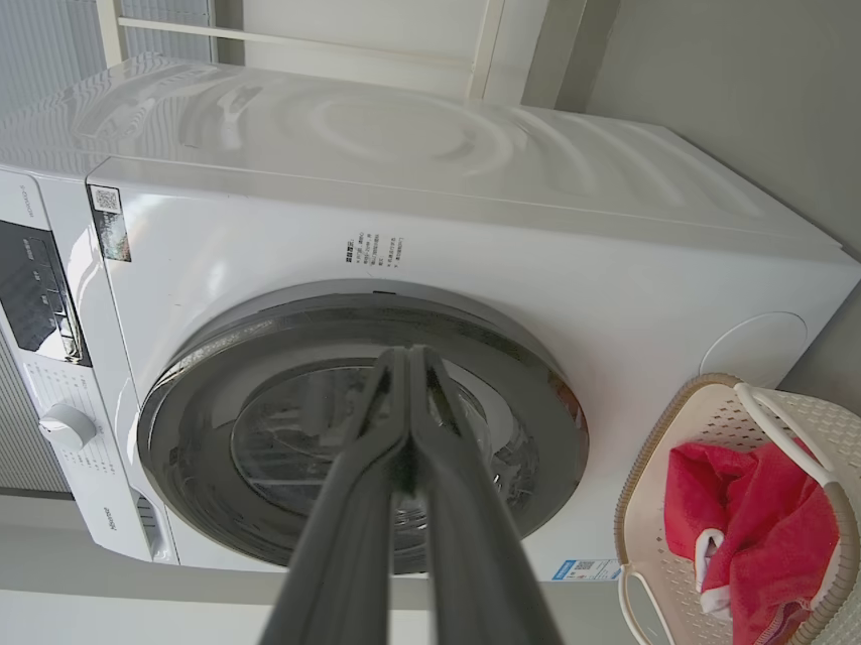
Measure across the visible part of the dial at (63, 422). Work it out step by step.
Actual size: about 5.3 cm
Edges: (50, 409), (85, 444)
Size in the image = sqrt((85 - 50)^2 + (444 - 409)^2) = 49 px
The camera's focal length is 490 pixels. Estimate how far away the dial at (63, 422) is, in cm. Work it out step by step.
Distance = focal length * actual size / size in the image = 490 * 5.3 / 49 = 53.0 cm
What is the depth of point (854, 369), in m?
0.473
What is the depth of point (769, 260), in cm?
43.4
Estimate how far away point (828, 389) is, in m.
0.497
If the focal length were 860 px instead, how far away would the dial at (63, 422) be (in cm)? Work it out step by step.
Distance = focal length * actual size / size in the image = 860 * 5.3 / 49 = 93.0 cm
